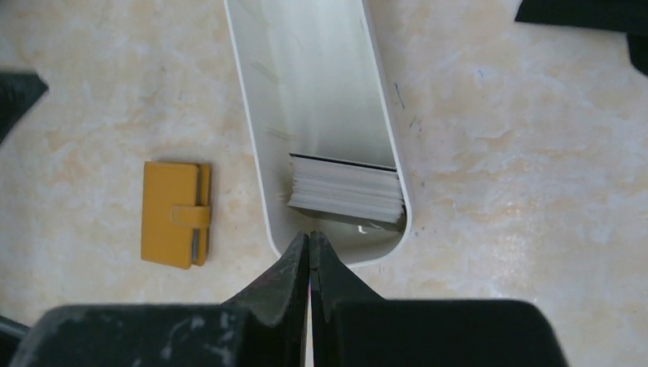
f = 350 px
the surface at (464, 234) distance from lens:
11.4 inches.
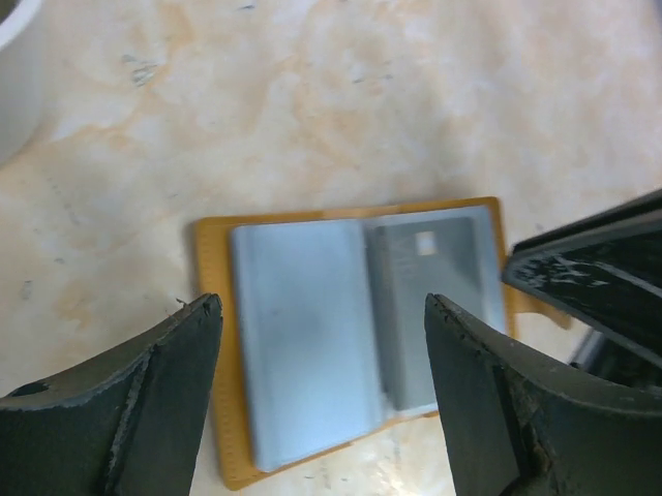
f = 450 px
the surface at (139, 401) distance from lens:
3.3 inches.
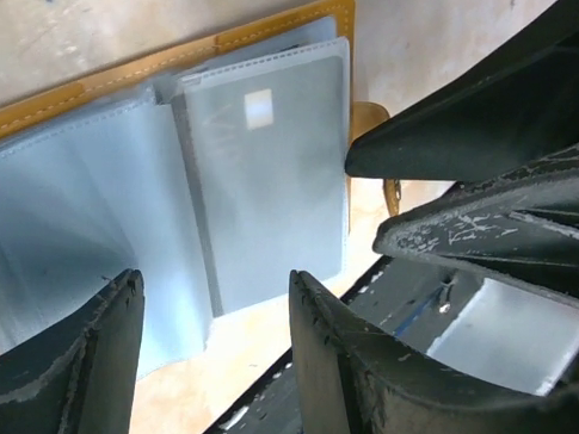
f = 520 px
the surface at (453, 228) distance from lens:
5.9 inches.
